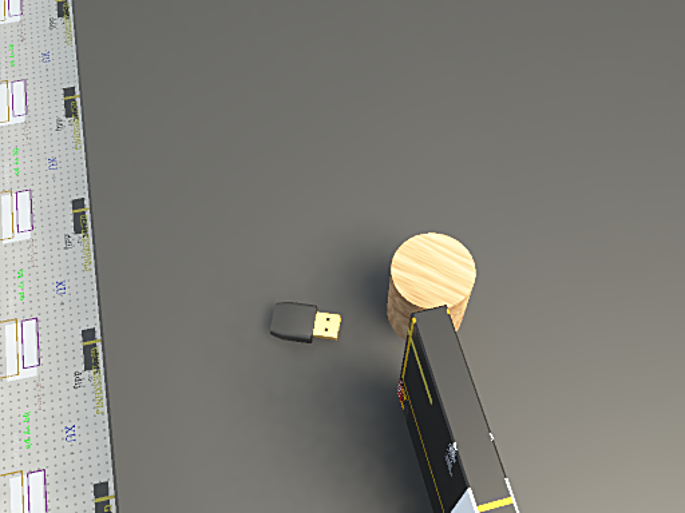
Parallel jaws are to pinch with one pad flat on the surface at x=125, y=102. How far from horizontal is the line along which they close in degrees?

90

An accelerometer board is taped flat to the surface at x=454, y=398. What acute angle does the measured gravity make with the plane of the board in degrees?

90

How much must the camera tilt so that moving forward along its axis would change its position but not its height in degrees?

64

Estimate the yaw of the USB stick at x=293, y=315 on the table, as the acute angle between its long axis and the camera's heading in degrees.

80

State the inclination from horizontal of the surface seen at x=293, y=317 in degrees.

0

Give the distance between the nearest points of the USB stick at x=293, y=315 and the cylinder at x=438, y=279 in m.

0.024

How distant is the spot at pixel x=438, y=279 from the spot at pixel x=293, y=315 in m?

0.077

